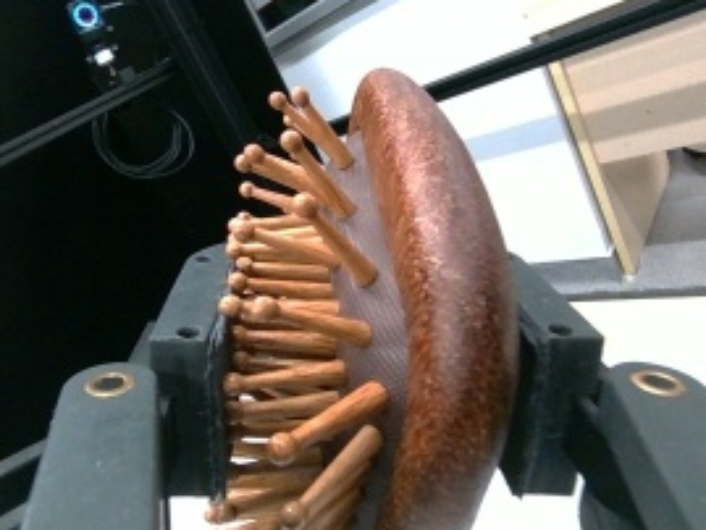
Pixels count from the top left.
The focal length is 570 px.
**What's the depth to the spot at pixel (x=87, y=342) (inches)?**
About 53.1 inches

**Can you tell how far the spot at pixel (x=434, y=192) is from the camera (inches)?**
About 2.9 inches

**The spot at pixel (x=660, y=389) and the spot at pixel (x=665, y=171): which is further from the camera?**
The spot at pixel (x=665, y=171)

